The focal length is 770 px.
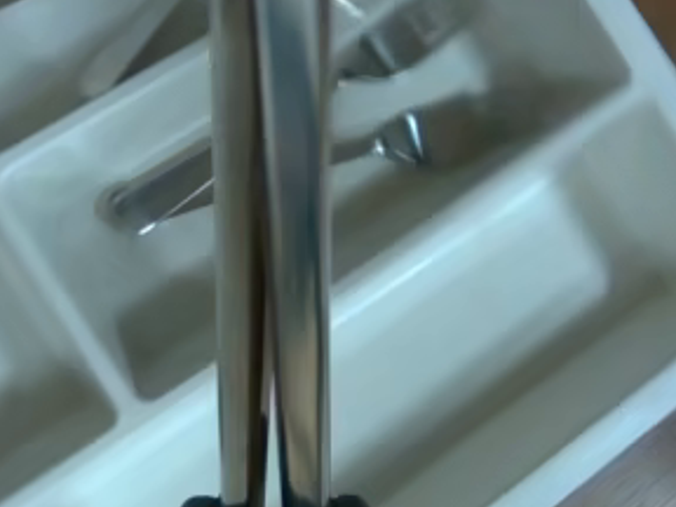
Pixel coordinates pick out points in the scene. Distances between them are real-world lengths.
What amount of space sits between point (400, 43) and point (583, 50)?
7.8cm

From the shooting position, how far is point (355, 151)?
0.336 metres

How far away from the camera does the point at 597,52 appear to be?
0.330 m

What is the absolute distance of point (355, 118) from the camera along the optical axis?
338 millimetres

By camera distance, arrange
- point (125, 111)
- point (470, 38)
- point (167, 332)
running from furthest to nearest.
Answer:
1. point (470, 38)
2. point (167, 332)
3. point (125, 111)

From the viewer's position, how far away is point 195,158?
0.318m

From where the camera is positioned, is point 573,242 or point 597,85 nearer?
point 597,85

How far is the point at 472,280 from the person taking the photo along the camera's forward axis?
343mm

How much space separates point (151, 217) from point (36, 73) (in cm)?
7.5

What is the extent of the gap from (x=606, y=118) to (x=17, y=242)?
23.3 centimetres

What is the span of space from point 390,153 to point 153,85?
11.0 cm

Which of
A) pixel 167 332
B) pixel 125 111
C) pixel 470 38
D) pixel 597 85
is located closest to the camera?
pixel 125 111

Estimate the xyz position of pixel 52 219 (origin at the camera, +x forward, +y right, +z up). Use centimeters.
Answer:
(29.6, -11.4, 1.4)

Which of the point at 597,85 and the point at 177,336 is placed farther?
the point at 597,85

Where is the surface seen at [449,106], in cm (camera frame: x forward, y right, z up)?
(34.9, 5.0, 6.6)

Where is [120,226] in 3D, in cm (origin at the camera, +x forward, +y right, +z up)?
(30.7, -8.9, 1.1)

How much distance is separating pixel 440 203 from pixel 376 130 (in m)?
0.046

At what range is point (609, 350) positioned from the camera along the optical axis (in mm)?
337

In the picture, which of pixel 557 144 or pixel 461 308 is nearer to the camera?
pixel 557 144

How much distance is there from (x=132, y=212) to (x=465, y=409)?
0.165m

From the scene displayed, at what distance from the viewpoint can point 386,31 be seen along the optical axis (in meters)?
0.344

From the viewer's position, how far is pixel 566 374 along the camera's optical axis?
0.337 m

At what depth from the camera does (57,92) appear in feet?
1.006
